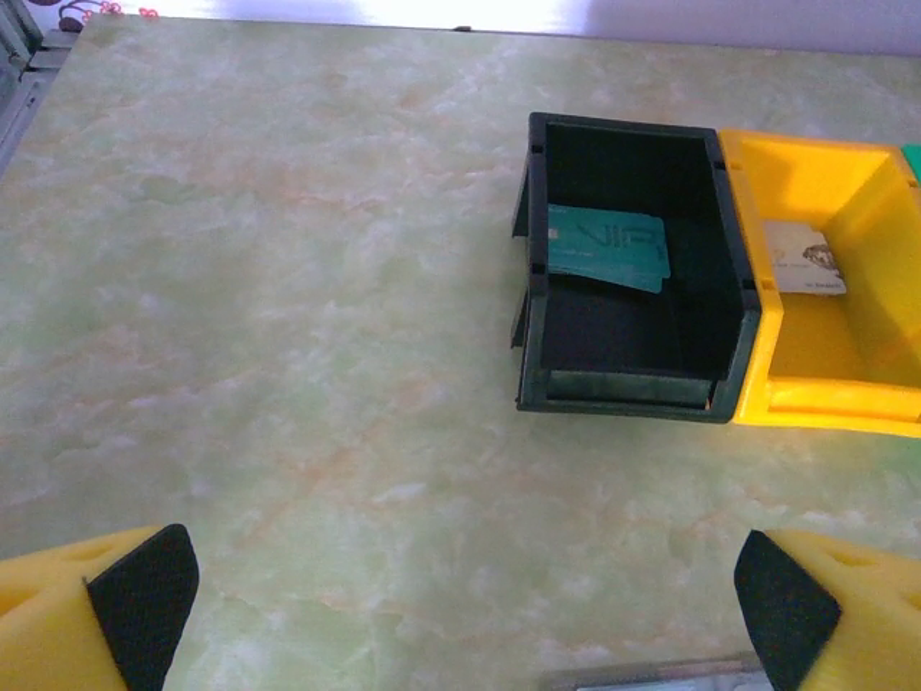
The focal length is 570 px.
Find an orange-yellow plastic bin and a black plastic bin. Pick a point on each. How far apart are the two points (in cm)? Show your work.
Orange-yellow plastic bin: pixel (836, 359), depth ≈ 36.3 cm
Black plastic bin: pixel (609, 349), depth ≈ 35.6 cm
Gap across the image ≈ 15.0 cm
Depth gap = 36.3 - 35.6 = 0.7 cm
Straight-line distance = √(gap across the image² + depth gap²) = √(15.0² + 0.7²) = 15.0 cm
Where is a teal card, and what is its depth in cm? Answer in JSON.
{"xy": [606, 245], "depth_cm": 38.8}
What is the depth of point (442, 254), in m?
0.39
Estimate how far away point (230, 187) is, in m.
0.41
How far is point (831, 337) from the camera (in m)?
0.37
